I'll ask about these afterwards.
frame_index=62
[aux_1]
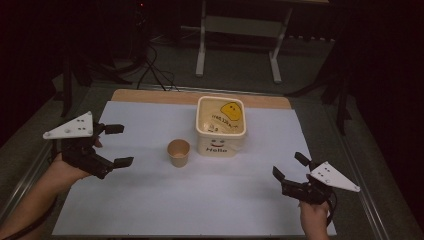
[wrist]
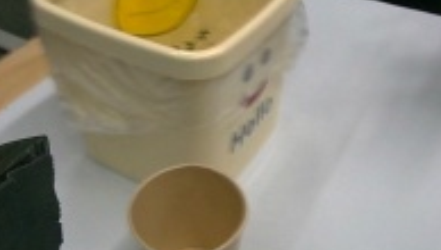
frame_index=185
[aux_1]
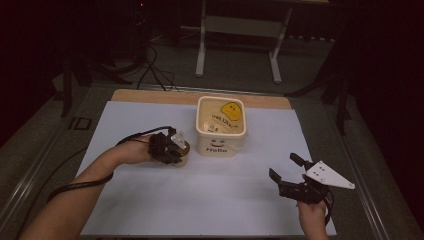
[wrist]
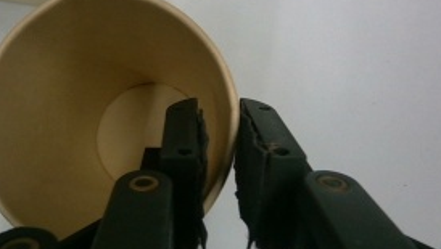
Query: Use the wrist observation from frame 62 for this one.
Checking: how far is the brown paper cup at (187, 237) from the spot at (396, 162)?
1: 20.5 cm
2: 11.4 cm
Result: 1: 20.5 cm
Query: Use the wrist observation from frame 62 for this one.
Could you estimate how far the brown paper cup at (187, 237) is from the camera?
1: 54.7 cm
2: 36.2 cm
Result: 2: 36.2 cm
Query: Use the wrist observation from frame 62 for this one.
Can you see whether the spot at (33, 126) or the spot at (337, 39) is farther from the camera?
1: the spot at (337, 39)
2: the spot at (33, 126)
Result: 1: the spot at (337, 39)
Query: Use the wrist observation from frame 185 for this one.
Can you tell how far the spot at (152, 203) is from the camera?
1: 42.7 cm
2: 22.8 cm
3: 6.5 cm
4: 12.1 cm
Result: 3: 6.5 cm
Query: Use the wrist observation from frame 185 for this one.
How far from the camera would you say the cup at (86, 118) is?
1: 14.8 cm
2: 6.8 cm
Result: 1: 14.8 cm
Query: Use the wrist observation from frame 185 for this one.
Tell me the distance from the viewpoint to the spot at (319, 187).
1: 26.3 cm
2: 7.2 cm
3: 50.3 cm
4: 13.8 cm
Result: 2: 7.2 cm
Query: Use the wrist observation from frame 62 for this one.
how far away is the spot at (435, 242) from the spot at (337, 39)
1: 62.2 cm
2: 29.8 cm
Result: 2: 29.8 cm
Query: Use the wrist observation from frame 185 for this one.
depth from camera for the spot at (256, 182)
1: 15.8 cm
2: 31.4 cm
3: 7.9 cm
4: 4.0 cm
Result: 3: 7.9 cm
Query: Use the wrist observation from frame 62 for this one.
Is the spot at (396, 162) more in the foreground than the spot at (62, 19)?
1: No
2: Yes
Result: 1: No
